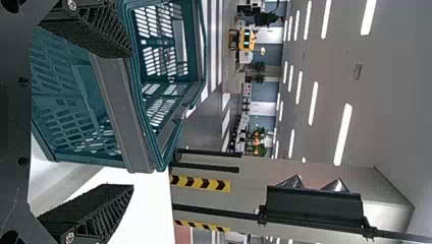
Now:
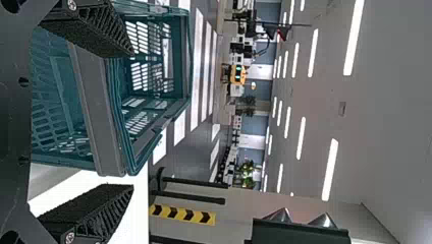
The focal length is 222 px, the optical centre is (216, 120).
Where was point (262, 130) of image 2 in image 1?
[272, 97]
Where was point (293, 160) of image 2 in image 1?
[305, 126]
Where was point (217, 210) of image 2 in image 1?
[232, 178]
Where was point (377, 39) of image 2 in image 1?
out of view
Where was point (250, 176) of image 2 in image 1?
[261, 143]
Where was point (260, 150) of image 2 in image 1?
[271, 117]
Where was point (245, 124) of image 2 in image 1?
[255, 91]
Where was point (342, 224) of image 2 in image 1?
[354, 187]
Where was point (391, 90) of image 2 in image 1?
[414, 50]
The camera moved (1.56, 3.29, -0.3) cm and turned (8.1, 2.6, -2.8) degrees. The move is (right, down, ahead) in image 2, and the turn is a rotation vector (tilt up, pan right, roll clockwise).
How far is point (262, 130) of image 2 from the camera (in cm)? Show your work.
Same point in image 1: (272, 97)
Lens distortion: small
Without the rotation = (272, 97) rotated by (-8.1, -2.6, 2.8) degrees = (261, 131)
Parallax in x = 261 - 262 = -1 px, too small to triangulate
Estimated depth ≈ 1096.9 cm
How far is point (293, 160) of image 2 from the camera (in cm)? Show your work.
Same point in image 1: (305, 126)
Lens distortion: small
Without the rotation = (305, 126) rotated by (-8.1, -2.6, 2.8) degrees = (294, 161)
Parallax in x = 294 - 293 = 1 px, too small to triangulate
Estimated depth ≈ 687.3 cm
